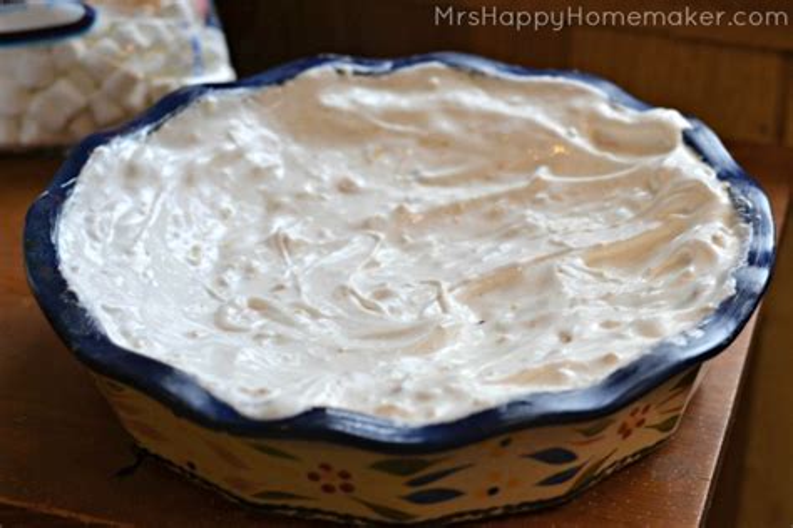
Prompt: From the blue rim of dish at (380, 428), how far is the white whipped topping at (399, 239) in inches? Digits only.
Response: 5.9

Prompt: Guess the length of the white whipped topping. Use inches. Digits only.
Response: 10.5

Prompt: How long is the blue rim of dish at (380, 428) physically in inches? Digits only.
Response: 9.6

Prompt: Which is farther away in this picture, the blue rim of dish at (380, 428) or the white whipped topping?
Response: white whipped topping

